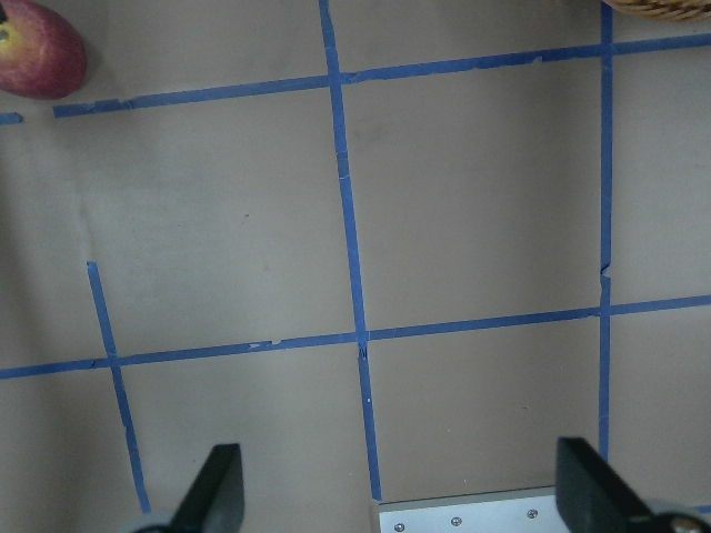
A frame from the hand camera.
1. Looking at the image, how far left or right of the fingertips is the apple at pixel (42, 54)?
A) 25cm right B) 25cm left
B) 25cm left
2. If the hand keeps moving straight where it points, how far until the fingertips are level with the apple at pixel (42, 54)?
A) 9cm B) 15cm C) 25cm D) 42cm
C) 25cm
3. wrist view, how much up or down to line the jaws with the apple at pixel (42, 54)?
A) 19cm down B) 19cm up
B) 19cm up
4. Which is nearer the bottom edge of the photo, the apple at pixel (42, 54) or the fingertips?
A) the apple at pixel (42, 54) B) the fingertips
B) the fingertips
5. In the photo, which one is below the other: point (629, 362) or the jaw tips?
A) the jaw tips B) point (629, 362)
A) the jaw tips
